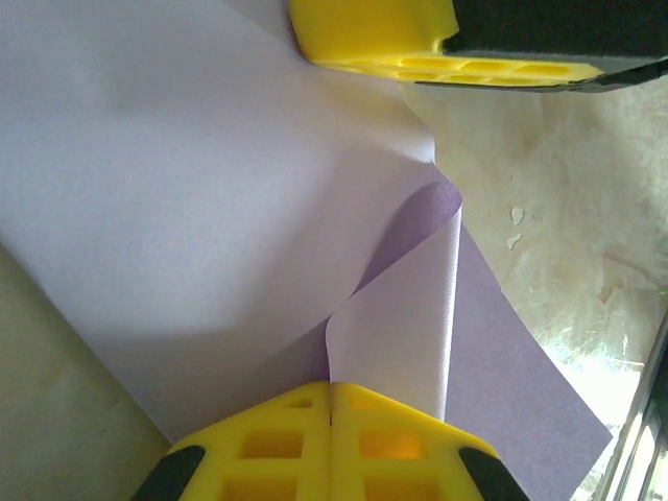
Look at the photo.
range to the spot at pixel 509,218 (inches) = 6.0
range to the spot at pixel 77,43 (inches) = 2.7
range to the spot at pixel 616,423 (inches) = 8.4
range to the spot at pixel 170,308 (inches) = 3.0
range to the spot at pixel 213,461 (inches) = 2.4
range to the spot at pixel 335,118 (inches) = 4.0
